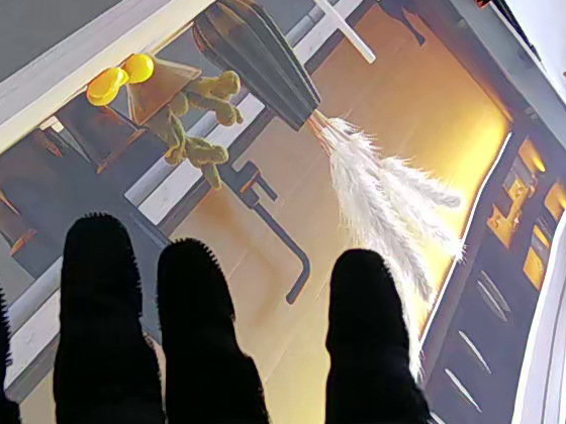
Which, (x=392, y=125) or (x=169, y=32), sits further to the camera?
(x=392, y=125)

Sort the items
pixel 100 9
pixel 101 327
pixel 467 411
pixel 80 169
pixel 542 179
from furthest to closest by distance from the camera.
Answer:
pixel 542 179
pixel 467 411
pixel 100 9
pixel 80 169
pixel 101 327

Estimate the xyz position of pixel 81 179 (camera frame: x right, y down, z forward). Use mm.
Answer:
(-195, -32, 515)

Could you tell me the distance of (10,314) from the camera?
44.5 centimetres

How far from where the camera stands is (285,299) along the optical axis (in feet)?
2.08

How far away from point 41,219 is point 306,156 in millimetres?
355

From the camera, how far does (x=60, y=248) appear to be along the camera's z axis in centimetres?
48.2

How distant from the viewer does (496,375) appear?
0.84m

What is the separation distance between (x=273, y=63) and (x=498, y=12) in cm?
66.7

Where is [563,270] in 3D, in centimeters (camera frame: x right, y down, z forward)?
(50.0, 10.6, 105.6)

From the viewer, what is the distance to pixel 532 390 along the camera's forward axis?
34.85 inches

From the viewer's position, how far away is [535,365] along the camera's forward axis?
91.3cm

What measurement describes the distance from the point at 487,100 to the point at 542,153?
0.17 metres

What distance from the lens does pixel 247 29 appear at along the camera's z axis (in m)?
0.72

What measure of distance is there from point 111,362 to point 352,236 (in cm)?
64.5

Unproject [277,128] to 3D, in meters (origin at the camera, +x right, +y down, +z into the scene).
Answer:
(-0.009, -0.105, 0.702)

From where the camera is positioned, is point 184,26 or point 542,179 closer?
point 184,26

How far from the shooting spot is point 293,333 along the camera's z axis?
62.8 centimetres

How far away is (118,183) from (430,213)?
1.631ft

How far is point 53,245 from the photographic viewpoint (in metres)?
0.48

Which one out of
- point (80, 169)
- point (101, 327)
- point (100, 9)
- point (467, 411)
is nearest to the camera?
point (101, 327)

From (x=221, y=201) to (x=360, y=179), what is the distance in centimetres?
24.4

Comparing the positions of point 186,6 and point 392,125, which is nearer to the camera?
point 186,6
